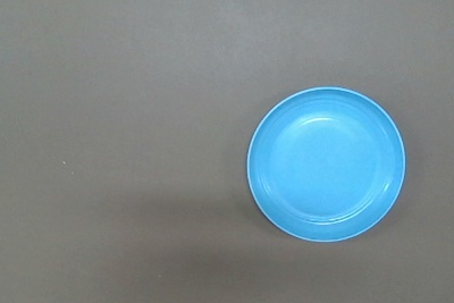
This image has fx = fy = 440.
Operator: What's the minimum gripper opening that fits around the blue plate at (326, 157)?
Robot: around 196 mm
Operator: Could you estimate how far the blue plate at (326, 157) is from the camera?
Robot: around 565 mm
